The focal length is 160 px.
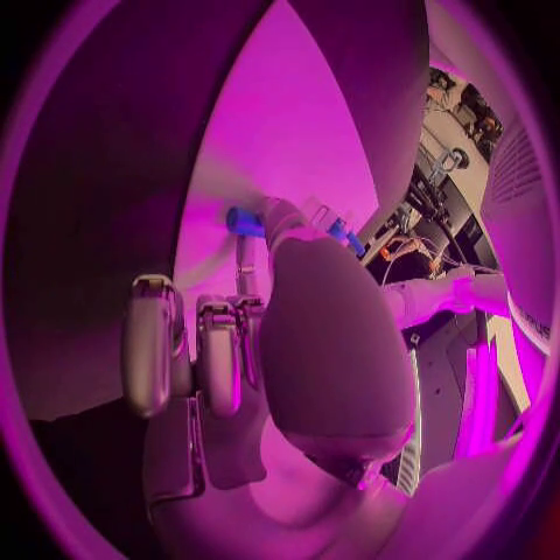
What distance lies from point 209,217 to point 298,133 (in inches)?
2.88

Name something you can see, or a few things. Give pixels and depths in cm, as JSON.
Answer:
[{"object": "small blue peg", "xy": [243, 221], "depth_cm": 10.1}]

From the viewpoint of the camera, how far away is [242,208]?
10.3 centimetres

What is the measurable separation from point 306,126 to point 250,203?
0.058 m

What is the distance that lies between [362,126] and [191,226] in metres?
0.162

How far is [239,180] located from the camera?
8.7cm

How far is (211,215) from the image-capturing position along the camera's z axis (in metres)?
0.093

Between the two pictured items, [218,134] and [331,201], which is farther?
[331,201]

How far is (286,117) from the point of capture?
0.073 metres

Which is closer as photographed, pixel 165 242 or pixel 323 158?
pixel 165 242

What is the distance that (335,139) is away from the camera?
105 millimetres

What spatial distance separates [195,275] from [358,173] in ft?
0.672

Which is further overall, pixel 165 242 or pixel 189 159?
pixel 165 242

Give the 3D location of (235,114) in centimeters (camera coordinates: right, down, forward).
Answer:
(-2.0, -6.4, 5.8)

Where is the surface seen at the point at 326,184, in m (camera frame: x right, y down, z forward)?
(0.050, -0.077, 0.143)

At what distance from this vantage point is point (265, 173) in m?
0.095

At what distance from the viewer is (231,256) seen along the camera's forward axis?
5.30 inches

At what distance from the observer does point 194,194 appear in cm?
7.5
